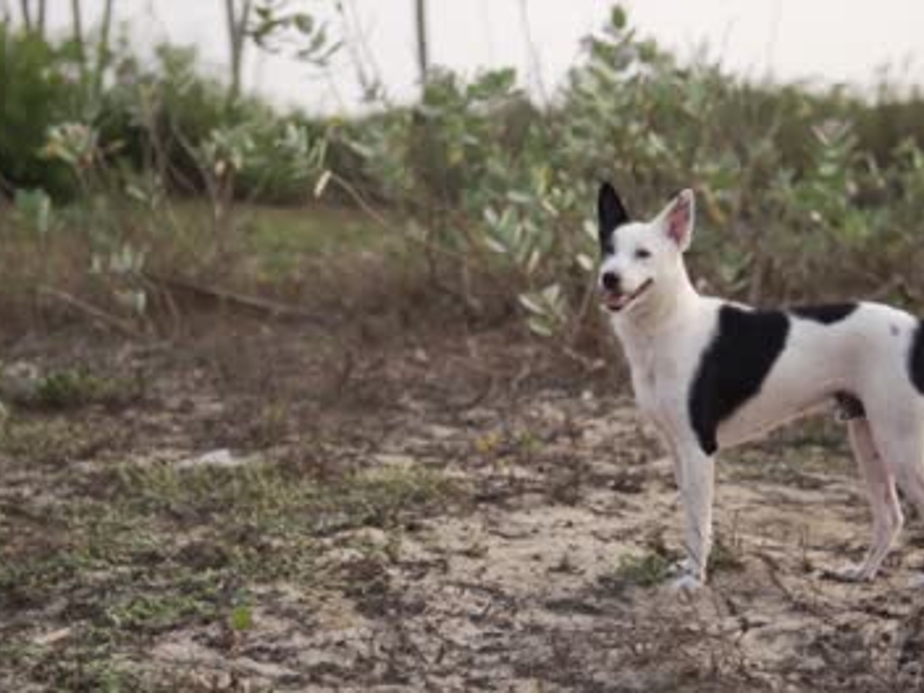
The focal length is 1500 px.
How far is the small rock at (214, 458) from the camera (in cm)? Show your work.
Opposite edges: (179, 460), (261, 459)
Actual size ≈ 30.5 cm
Size in pixels = √((261 − 179)² + (460 − 459)²) = 82 px
Depth = focal length × actual size / size in pixels = 1500 × 30.5 / 82 = 557.9 cm
